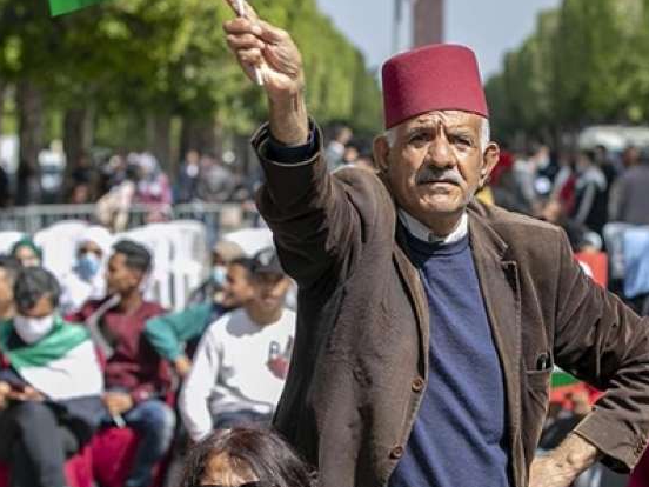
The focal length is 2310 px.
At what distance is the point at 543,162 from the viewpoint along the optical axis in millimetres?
39642

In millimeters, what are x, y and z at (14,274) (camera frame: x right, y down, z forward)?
(-1506, 151, 11326)

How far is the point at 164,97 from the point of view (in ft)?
162

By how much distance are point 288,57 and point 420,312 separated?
2.15ft

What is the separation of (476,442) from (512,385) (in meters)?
0.14

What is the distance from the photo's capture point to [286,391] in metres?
4.80

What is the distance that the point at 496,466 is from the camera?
15.4 ft

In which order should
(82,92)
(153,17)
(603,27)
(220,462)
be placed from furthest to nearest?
(603,27) > (82,92) > (153,17) > (220,462)

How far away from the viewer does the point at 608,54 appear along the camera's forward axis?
78.0m

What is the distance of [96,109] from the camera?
191 feet

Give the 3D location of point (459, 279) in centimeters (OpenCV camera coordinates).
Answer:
(27, 7, 472)

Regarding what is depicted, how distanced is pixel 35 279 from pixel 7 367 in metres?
0.43

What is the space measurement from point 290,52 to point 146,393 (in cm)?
793

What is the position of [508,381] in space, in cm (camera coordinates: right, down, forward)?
(37, 28, 470)

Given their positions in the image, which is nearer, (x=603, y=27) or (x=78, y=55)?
(x=78, y=55)

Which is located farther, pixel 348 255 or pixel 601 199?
pixel 601 199

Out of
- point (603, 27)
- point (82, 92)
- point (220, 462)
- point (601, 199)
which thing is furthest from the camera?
point (603, 27)

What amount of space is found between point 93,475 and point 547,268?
24.8ft

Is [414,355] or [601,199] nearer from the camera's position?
[414,355]

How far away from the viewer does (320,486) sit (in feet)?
14.8

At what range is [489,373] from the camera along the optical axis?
4702 millimetres

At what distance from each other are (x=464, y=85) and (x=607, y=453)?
2.79 feet

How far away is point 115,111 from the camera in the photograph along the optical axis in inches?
2203
